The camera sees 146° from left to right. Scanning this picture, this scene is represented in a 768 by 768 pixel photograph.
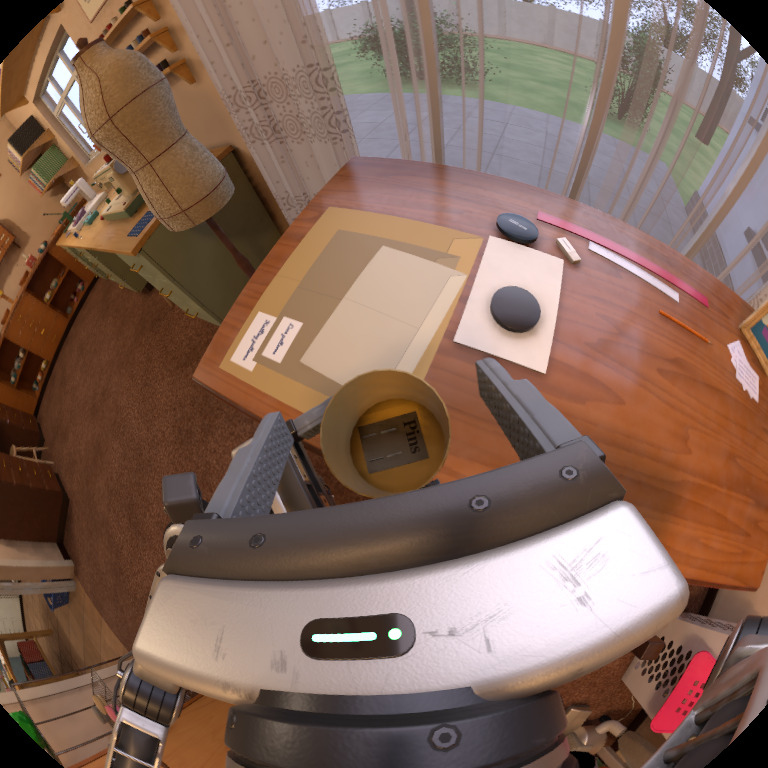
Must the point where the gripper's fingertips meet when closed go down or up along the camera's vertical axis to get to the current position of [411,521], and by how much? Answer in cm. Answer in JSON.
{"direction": "down", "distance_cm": 1.8}

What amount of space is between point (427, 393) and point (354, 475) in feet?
0.270

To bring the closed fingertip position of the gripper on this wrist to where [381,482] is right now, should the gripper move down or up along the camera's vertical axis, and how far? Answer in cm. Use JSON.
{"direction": "down", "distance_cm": 6.8}

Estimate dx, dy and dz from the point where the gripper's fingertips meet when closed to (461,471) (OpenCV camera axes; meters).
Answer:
(0.107, 0.108, 0.234)

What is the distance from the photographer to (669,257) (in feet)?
1.424

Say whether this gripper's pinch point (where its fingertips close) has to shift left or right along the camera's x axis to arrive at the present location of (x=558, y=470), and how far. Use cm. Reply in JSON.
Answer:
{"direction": "right", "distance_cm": 4.0}

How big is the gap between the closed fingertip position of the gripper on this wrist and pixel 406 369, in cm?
29.6

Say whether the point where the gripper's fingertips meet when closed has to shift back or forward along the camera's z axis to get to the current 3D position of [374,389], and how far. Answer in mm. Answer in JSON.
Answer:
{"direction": "forward", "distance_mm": 68}

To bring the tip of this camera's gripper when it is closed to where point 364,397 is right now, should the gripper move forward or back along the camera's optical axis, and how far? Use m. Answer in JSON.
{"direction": "forward", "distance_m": 0.073}

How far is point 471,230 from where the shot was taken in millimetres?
517

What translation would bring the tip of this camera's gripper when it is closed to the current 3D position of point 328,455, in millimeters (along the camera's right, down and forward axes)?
(-33, 35, 32)

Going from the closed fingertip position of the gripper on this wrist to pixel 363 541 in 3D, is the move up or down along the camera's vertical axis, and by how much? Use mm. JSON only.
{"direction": "down", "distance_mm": 22}

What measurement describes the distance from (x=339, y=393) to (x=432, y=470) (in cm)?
9.8

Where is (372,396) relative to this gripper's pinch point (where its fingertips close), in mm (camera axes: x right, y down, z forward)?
(-6, 0, 81)

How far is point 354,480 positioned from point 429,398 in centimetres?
7.7

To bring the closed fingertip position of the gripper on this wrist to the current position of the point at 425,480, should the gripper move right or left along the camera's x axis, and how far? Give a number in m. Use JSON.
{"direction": "right", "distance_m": 0.035}

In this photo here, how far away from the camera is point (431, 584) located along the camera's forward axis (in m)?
0.042

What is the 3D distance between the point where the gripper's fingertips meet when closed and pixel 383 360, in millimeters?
306

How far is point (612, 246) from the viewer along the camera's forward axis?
45.9 cm

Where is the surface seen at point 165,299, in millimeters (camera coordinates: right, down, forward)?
(-1599, -618, 1741)
